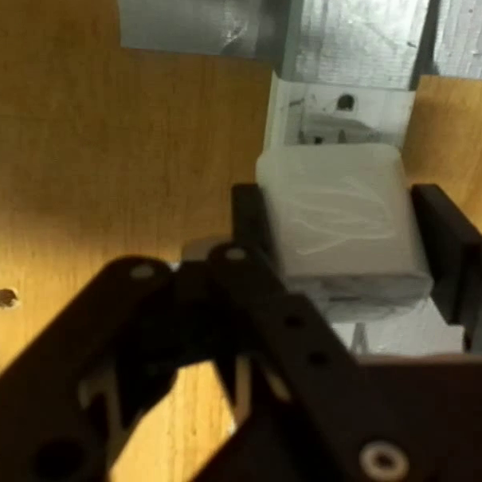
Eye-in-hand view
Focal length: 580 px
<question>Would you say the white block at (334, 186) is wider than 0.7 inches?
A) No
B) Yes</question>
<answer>B)</answer>
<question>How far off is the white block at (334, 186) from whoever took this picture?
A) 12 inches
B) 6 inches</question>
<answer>B)</answer>
